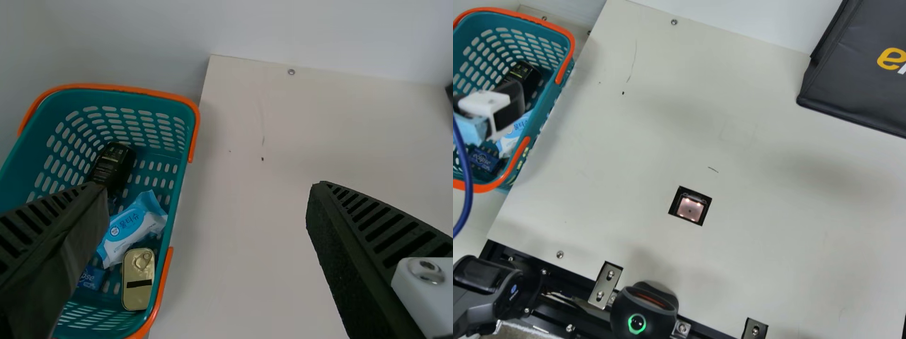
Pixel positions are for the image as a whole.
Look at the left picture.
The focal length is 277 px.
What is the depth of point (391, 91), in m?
0.55
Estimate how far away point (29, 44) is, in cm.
51.1
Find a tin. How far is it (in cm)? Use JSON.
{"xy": [138, 276], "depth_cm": 47.9}
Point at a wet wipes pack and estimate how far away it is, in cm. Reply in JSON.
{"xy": [131, 226], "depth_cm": 50.6}
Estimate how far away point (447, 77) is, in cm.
54.5
